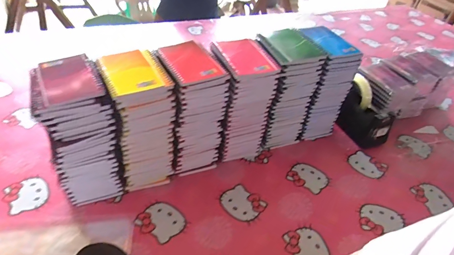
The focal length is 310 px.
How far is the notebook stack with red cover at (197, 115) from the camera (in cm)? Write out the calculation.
Opposite edges: (187, 41), (208, 168)
Physical span: about 26.3 cm
Span in pixels = sqrt((208 - 187)^2 + (168 - 41)^2) = 129 px
Distance = focal length * physical span / span in pixels = 310 * 26.3 / 129 = 63.2 cm
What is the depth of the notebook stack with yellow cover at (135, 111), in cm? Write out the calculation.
Opposite edges: (129, 50), (161, 184)
Physical span: about 26.2 cm
Span in pixels = sqrt((161 - 129)^2 + (184 - 50)^2) = 138 px
Distance = focal length * physical span / span in pixels = 310 * 26.2 / 138 = 58.9 cm
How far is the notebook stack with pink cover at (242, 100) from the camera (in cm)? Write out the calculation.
Opposite edges: (243, 39), (255, 156)
Physical span: about 25.2 cm
Span in pixels = sqrt((255 - 243)^2 + (156 - 39)^2) = 118 px
Distance = focal length * physical span / span in pixels = 310 * 25.2 / 118 = 66.2 cm
